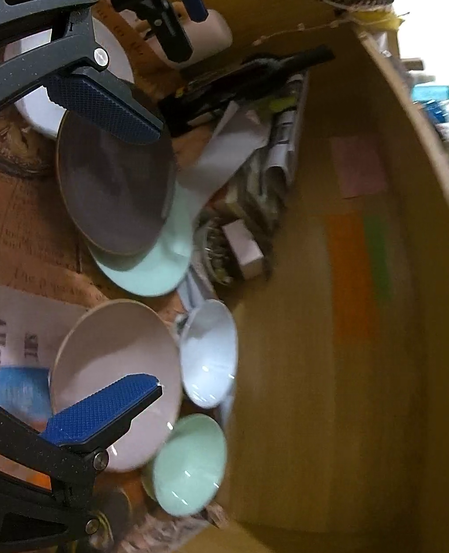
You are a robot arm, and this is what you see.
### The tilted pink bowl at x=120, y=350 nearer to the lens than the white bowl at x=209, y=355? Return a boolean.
true

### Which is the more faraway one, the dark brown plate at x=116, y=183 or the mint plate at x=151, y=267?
mint plate

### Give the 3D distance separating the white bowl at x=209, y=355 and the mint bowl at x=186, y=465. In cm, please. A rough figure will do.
18

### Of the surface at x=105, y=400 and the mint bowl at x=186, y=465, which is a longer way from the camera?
mint bowl at x=186, y=465

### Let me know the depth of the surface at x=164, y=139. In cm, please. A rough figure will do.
33

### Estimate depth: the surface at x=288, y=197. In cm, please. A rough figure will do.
46

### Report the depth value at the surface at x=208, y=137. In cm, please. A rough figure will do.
37

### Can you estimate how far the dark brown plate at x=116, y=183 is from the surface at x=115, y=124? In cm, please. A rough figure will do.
21

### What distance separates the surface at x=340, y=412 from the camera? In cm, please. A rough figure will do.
32

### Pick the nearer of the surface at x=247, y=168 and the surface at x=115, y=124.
surface at x=115, y=124

